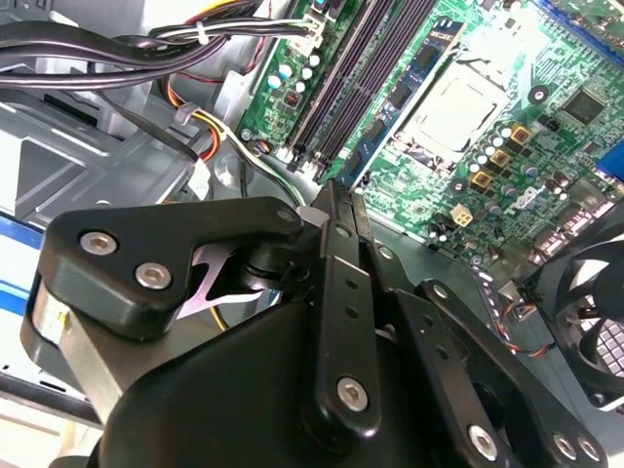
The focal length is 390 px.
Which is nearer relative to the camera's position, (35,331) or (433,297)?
(35,331)

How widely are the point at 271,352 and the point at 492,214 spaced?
0.261 metres

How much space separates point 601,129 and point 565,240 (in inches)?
3.28

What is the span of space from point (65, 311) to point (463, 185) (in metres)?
0.261

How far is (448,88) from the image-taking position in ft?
0.777

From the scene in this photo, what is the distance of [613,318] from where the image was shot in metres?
0.196

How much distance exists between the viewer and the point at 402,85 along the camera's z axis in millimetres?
241

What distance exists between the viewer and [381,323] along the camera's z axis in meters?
0.102

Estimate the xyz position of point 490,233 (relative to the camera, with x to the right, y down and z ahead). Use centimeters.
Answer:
(14.0, 0.1, 29.8)

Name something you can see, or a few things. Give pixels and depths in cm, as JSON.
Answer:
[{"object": "green board", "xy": [487, 89], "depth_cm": 23.5}]

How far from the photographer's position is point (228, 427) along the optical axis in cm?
5.7

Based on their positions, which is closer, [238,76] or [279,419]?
[279,419]

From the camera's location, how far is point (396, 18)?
219 millimetres

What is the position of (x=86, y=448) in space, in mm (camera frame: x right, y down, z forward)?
(-241, 233, 409)

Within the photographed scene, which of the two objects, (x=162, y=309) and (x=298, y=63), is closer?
(x=162, y=309)

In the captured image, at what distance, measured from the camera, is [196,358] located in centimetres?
6.5

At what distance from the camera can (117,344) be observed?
0.230ft

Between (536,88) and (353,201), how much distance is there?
16.5 centimetres
